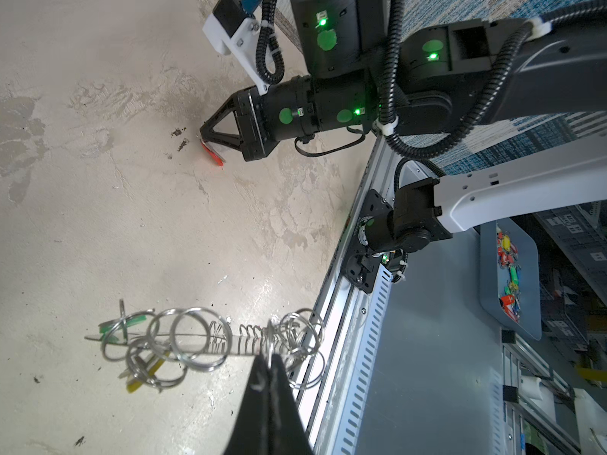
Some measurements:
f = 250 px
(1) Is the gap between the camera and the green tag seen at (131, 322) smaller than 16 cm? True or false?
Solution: false
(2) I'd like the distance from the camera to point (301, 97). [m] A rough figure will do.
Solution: around 0.26 m
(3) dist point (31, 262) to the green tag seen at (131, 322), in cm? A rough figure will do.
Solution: around 11 cm
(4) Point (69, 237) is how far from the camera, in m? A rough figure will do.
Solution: around 0.24 m
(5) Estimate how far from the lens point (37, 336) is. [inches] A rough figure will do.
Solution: around 8 in
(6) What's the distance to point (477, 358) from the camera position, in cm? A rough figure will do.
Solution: around 63 cm
